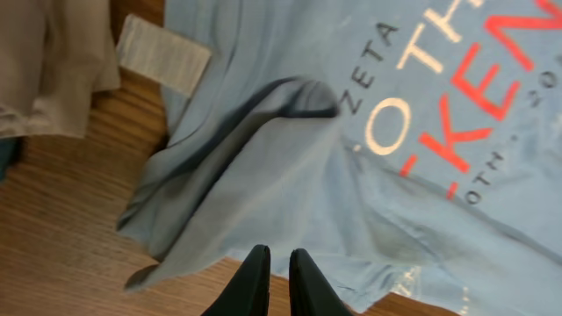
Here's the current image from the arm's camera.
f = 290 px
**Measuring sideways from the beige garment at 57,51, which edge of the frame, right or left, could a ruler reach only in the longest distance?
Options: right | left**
right

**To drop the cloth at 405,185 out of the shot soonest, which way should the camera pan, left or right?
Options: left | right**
left

